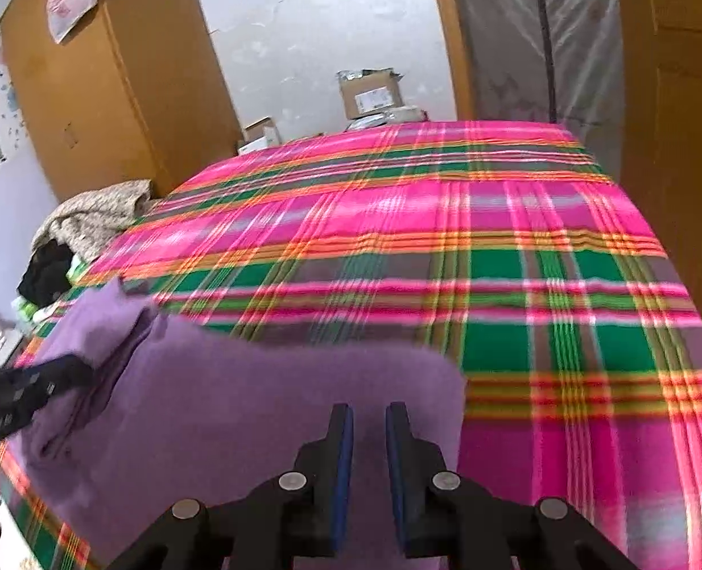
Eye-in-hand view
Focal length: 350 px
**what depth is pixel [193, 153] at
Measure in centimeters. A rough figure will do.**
The z-distance from the camera to pixel [193, 153] is 120 cm.

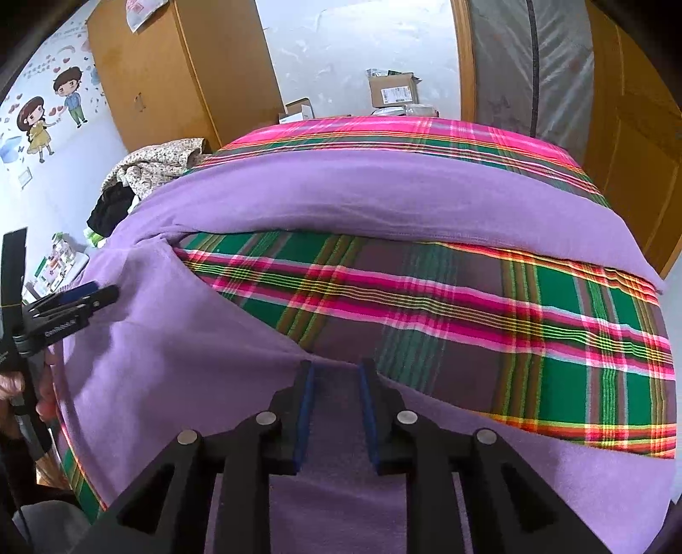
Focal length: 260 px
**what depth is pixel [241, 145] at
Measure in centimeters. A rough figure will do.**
The z-distance from the camera to pixel [241, 145] is 49 cm.

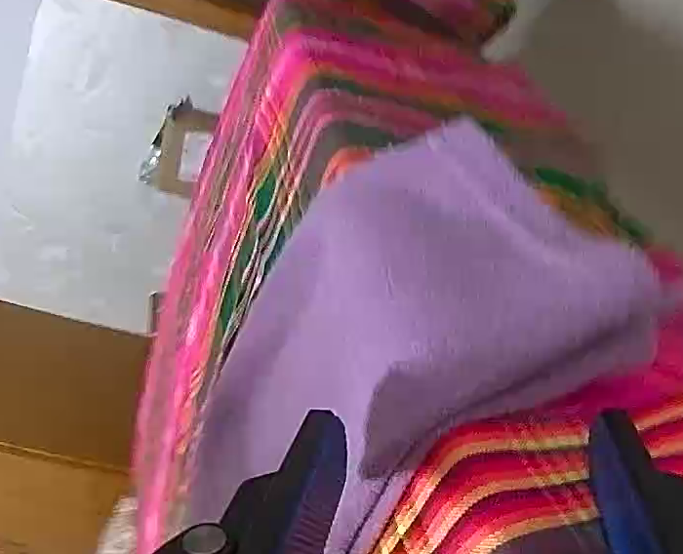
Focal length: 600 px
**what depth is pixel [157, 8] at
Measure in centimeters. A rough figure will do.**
The z-distance from the camera to pixel [157, 8] is 135 cm.

